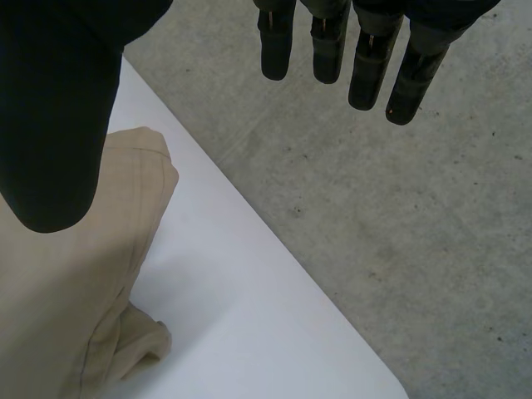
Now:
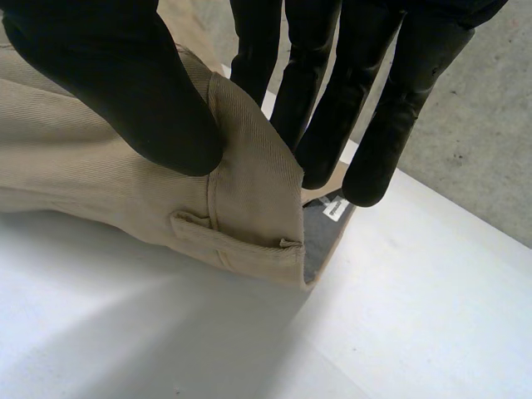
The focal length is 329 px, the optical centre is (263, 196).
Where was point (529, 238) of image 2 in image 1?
[329, 288]
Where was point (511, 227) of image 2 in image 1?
[320, 277]
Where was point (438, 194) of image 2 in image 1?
[275, 236]
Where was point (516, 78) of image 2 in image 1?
[348, 162]
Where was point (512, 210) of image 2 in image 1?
[323, 264]
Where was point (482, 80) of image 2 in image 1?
[326, 154]
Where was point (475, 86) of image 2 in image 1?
[320, 157]
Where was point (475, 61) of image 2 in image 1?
[325, 138]
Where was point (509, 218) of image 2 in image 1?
[320, 269]
